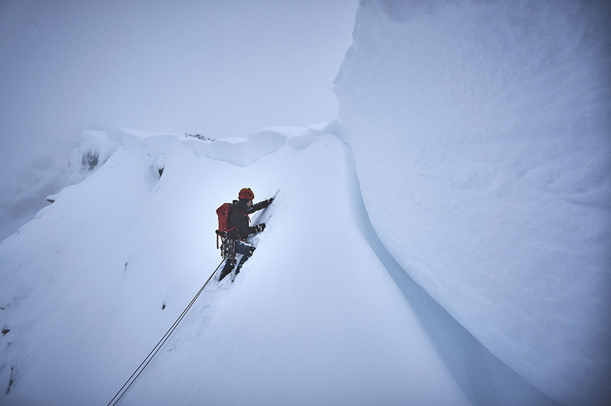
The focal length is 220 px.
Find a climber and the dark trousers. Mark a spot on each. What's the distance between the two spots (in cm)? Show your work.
Climber: at (242, 228), depth ≈ 362.1 cm
Dark trousers: at (231, 262), depth ≈ 362.6 cm
Difference in the image plane ≈ 58.4 cm
Depth difference = 362.6 − 362.1 = 0.5 cm
Straight-line distance = √(difference in the image plane² + depth difference²) = √(58.4² + 0.5²) = 58.4 cm
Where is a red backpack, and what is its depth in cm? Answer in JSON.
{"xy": [223, 221], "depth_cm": 367.4}
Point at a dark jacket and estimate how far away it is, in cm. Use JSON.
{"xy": [242, 219], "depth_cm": 361.3}
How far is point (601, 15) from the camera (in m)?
1.32
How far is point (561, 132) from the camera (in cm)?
146.9
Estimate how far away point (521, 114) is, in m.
1.60
